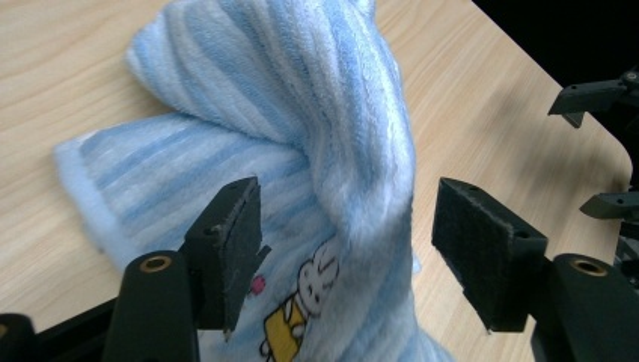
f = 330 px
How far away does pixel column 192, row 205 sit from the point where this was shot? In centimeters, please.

14.4 centimetres

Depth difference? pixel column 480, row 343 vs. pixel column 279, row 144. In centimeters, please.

4.5 centimetres

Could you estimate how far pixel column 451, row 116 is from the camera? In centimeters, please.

26.5 centimetres

